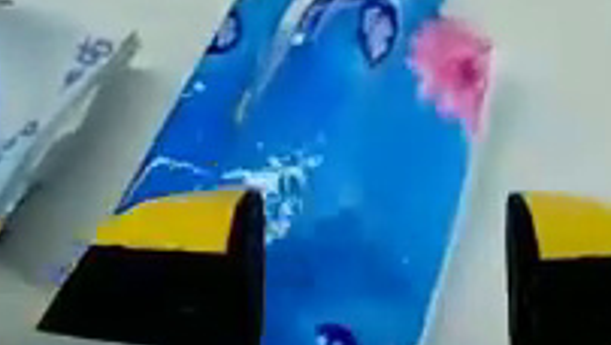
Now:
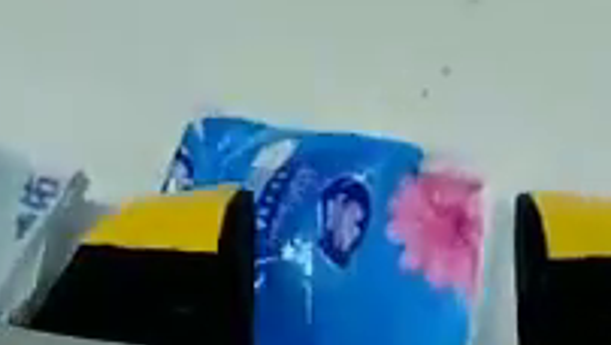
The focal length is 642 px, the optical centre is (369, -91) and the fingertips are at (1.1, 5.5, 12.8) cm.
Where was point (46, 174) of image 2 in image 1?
[101, 36]
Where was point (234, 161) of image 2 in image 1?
[280, 2]
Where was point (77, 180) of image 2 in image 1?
[129, 41]
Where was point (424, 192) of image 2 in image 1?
[441, 39]
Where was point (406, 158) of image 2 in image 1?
out of view
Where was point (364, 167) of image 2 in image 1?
out of view
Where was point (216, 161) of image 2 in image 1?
[263, 10]
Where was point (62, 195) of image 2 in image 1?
[114, 54]
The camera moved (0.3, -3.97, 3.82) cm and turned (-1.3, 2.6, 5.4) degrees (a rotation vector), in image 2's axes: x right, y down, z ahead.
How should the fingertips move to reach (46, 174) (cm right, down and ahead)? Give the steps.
Match in image 1: (101, 36)
Lens distortion: too large to triangulate
Depth by eye: about 19.7 cm
Right of the camera: about -11.7 cm
Down from the camera: about 9.6 cm
Offset = (right, down, depth) - fingertips = (-11.7, 9.6, 19.7) - (1.1, 5.5, 12.8) = (-12.8, 4.1, 6.9) cm
Is that point where the fingertips would close? no
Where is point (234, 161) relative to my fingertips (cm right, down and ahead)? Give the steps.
Match in image 1: (280, 2)
Lens distortion: too large to triangulate
Depth by eye: about 14.7 cm
Right of the camera: about -3.3 cm
Down from the camera: about 6.2 cm
Offset = (right, down, depth) - fingertips = (-3.3, 6.2, 14.7) - (1.1, 5.5, 12.8) = (-4.4, 0.7, 1.9) cm
Is that point where the fingertips would close? no
